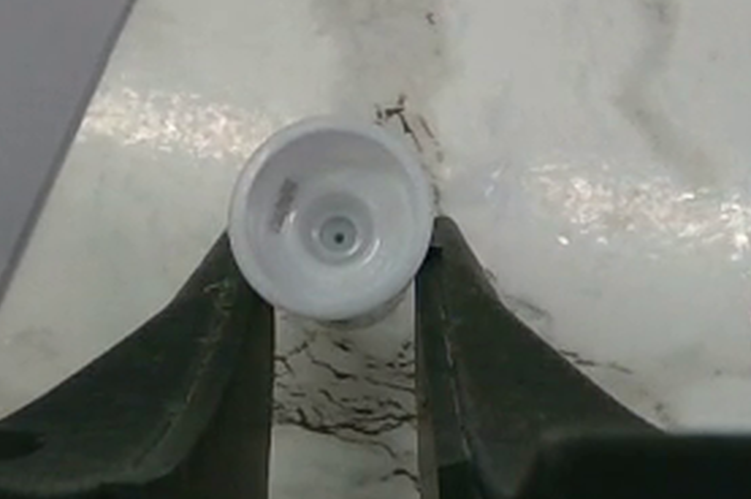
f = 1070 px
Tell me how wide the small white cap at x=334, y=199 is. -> ~2.0 cm
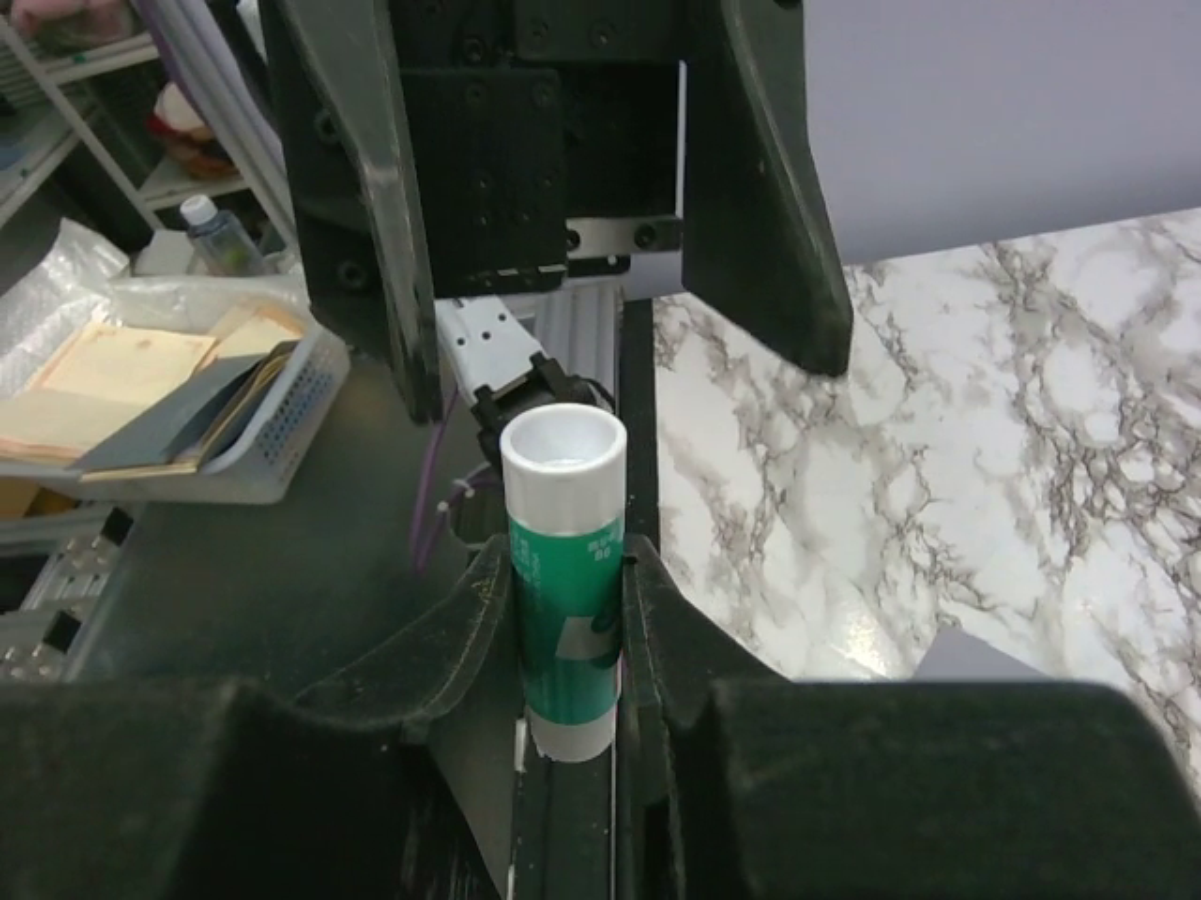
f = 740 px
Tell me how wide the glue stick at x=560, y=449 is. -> ~1.7 cm
